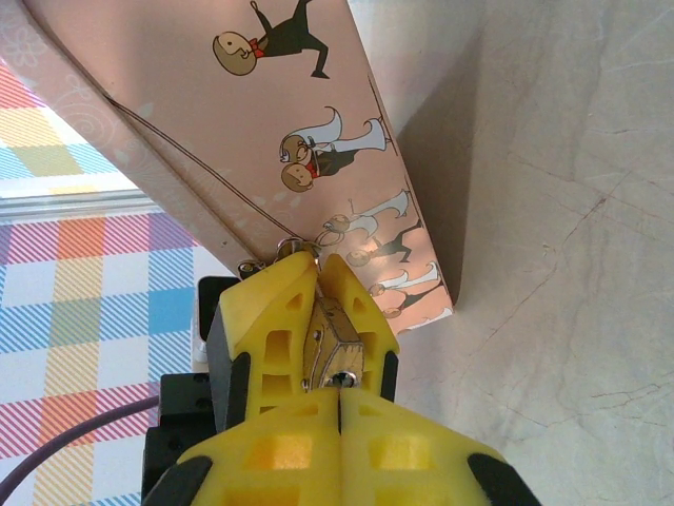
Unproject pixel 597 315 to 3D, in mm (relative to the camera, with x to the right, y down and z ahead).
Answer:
(98, 23, 152)

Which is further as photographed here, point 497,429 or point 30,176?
point 30,176

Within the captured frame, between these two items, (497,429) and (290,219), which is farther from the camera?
(497,429)

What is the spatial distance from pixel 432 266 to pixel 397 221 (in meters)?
0.04

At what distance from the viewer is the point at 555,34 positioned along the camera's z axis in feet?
0.52

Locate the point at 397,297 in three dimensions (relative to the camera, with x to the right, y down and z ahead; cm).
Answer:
(3.4, 2.2, 21.5)

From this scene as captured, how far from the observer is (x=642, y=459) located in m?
0.14

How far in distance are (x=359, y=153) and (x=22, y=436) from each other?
83.5 centimetres

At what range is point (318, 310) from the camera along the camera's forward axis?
134 millimetres

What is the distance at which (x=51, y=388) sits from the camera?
28.45 inches

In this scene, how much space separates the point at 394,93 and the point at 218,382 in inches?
10.55

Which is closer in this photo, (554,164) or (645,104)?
(645,104)

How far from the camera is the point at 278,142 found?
0.13 metres

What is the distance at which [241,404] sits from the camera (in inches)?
5.05

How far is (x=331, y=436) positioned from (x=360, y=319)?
7.0cm

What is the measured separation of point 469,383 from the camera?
0.838 feet

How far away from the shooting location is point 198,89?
111mm
